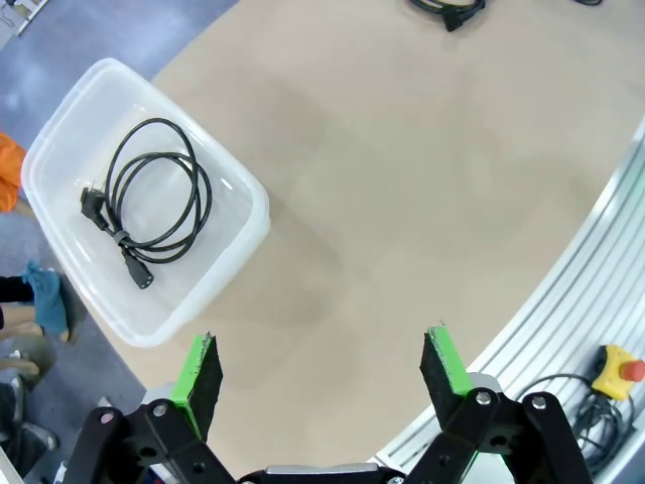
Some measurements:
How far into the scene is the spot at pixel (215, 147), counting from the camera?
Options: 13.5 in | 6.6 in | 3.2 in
13.5 in
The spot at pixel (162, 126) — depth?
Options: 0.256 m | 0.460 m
0.460 m
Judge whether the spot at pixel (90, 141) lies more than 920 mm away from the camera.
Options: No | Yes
No
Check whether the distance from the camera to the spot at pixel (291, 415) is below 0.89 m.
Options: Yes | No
Yes
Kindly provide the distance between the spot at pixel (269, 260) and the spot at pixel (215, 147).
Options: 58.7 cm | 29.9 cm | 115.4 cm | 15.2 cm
15.2 cm
